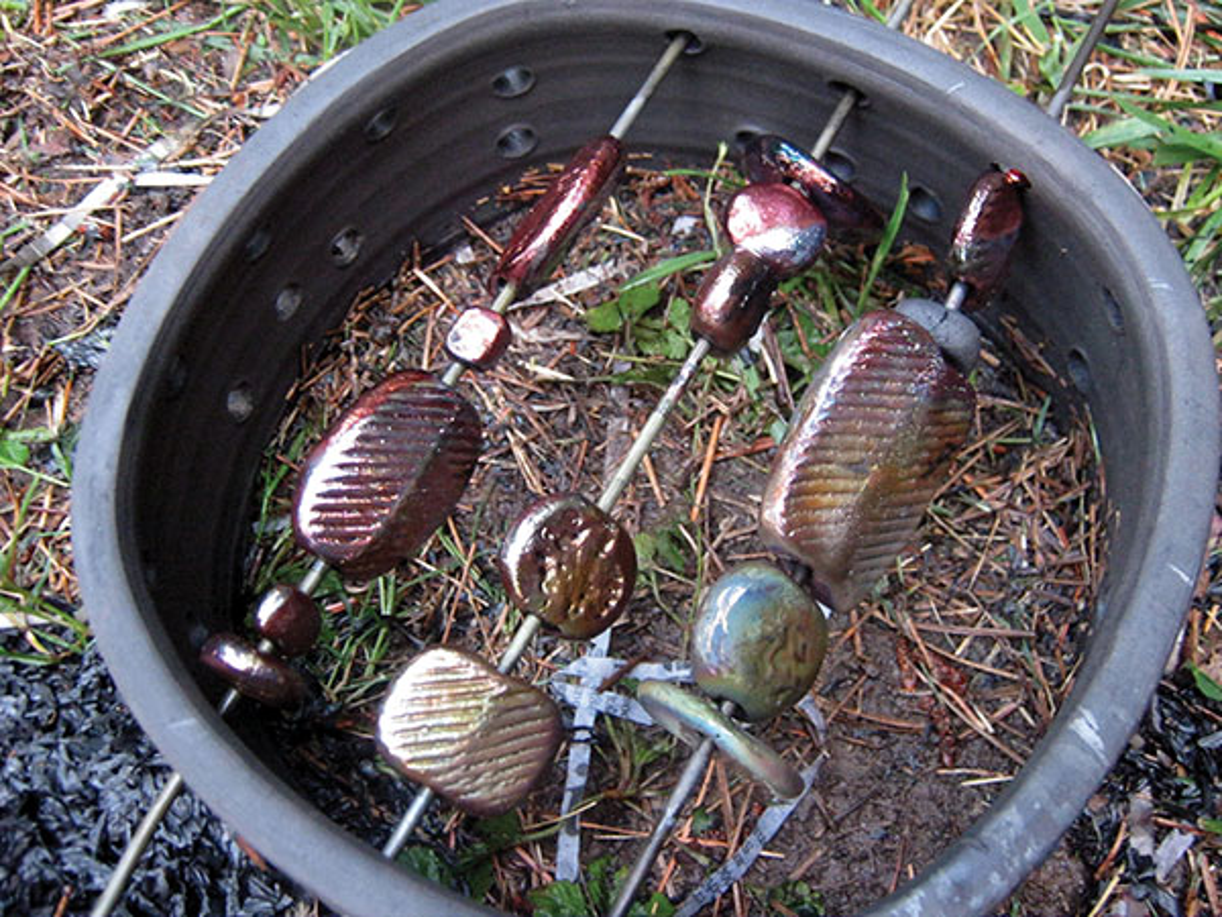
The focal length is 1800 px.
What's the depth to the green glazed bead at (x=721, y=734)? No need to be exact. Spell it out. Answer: two hundred eighty-one millimetres
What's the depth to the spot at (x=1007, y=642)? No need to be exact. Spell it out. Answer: three hundred forty-eight millimetres
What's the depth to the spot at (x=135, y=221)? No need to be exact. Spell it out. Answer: three hundred eighty-five millimetres
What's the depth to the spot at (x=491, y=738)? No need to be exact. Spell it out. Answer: two hundred ninety-two millimetres
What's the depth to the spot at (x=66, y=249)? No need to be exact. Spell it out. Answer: three hundred eighty-one millimetres
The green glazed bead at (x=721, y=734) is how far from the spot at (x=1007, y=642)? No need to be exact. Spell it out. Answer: ninety millimetres
